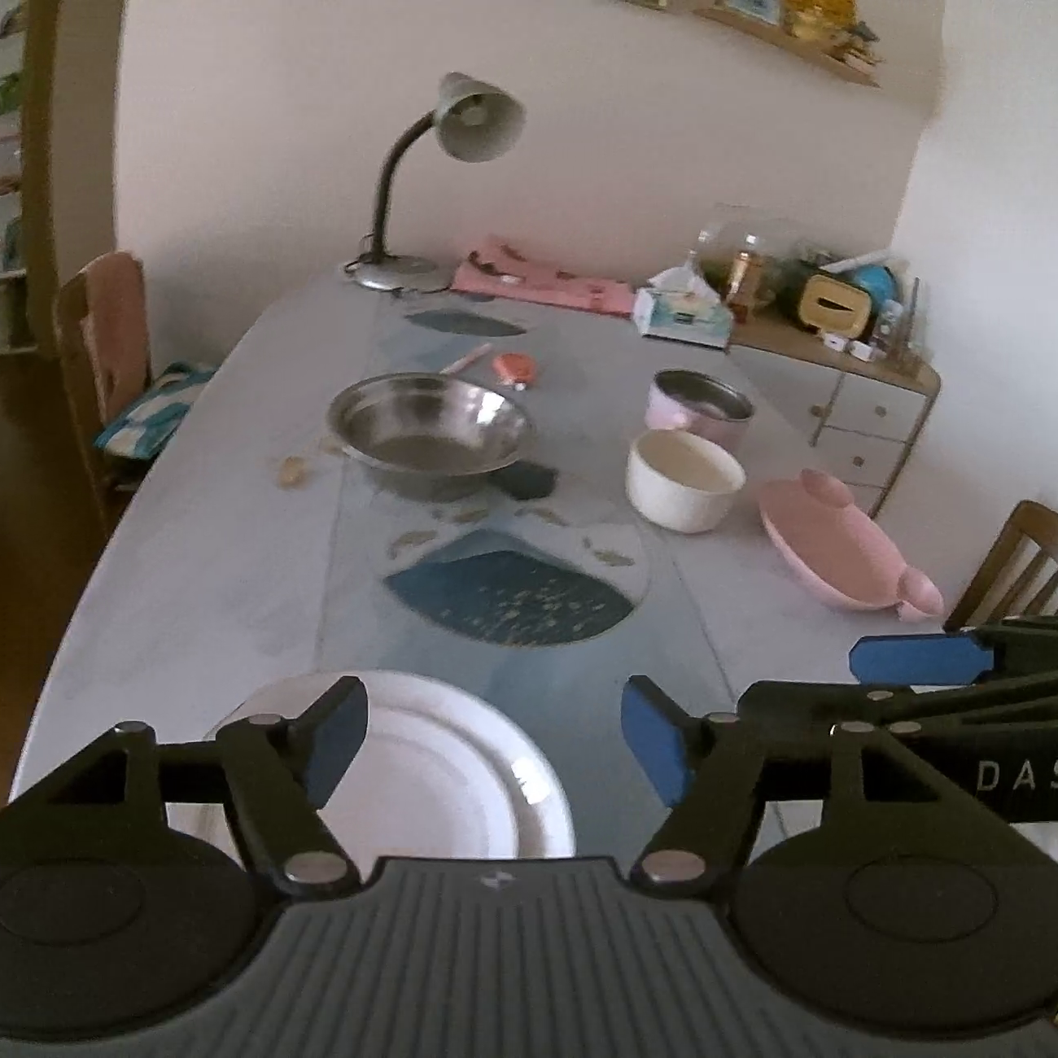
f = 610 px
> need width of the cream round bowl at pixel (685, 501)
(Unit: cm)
10.4 cm
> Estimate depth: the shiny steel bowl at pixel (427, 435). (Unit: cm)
60.9 cm
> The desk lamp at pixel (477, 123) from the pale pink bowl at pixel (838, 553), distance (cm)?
80.8 cm
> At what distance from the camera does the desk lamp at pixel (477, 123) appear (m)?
0.796 m
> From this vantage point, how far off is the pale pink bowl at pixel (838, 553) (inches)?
22.2 in
